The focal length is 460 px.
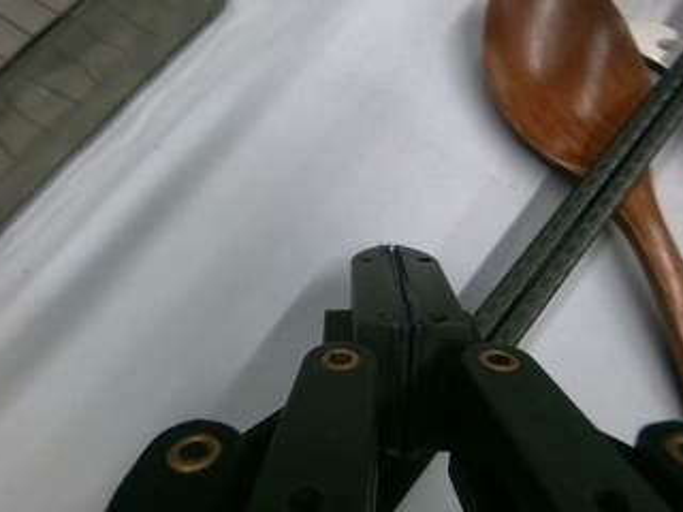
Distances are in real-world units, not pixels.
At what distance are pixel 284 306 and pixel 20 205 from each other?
0.073 m

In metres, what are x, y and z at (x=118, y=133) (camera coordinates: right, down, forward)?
(-0.062, -0.034, 0.130)

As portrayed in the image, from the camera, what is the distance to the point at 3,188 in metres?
0.112

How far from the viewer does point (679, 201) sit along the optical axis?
0.414 ft

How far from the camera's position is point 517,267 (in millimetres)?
94

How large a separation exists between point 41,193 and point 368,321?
0.100 meters

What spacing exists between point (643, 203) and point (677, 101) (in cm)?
3.2

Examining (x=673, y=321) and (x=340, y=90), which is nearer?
(x=673, y=321)

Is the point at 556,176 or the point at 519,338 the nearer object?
the point at 519,338

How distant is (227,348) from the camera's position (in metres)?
0.112

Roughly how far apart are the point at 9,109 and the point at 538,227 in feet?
0.426

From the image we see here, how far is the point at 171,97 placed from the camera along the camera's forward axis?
13.4 cm

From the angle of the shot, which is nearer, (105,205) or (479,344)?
(479,344)

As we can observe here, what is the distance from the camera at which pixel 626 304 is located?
117 millimetres

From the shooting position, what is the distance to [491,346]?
0.234 ft

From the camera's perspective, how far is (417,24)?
14.3 centimetres

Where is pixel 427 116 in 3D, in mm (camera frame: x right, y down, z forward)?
(25, -40, 133)

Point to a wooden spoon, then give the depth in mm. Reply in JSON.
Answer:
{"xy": [560, 73], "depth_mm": 124}
